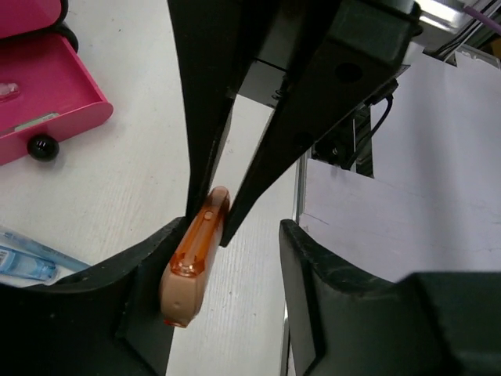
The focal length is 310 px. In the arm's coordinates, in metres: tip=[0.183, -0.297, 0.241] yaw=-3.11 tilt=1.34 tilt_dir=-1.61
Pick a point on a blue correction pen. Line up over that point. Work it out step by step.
Blue correction pen: pixel (28, 244)
Spot straight below the gripper: (233, 225)
Offset right in the image ~ -0.164 m
Offset up in the image ~ 0.034 m (as if seen from straight overhead; perspective puts the point's pixel below the landing spot)
Image right, in the arm's axes = (cos(yaw), sin(yaw)) = (cos(-3.11), sin(-3.11)) = (-1.000, -0.032)
Image up, in the arm's axes = (-sin(yaw), cos(yaw)) = (0.032, -1.000)
Move = offset right * image right + offset up * image up = -0.164 * (-1.000, -0.032) + 0.034 * (0.032, -1.000) = (0.165, -0.029) m
New position = tip + move = (0.183, -0.297) + (0.165, -0.029) = (0.348, -0.326) m
Length of the move = sqrt(0.165**2 + (-0.029)**2) = 0.168 m
Lined up before the move (within 0.02 m)? 0.168 >= 0.02, so no
